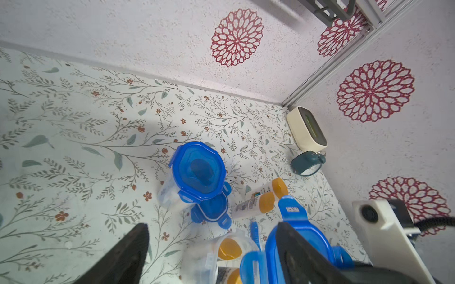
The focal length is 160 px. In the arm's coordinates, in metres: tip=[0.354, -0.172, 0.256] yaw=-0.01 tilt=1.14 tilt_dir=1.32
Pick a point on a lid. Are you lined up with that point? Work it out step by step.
Lid: at (196, 163)
Going straight down, the gripper lands at: (147, 249)
Error right in the image ≈ 0.027 m
Error up in the image ≈ 0.101 m
Image right, in the arm's axes = (cos(yaw), sin(yaw)) = (cos(-0.01), sin(-0.01)) = (1.000, -0.010)
Image up, in the arm's axes = (-sin(yaw), cos(yaw)) = (0.010, 1.000)
Move = error right × image right + error up × image up = 0.027 × (1.000, -0.010) + 0.101 × (0.010, 1.000) = (0.028, 0.101) m
Target = tip + move = (0.354, -0.172) + (0.028, 0.101) = (0.382, -0.071) m
Length of the move = √(0.028² + 0.101²) = 0.105 m
Lined up (within 0.02 m)? 0.105 ≥ 0.02, so no
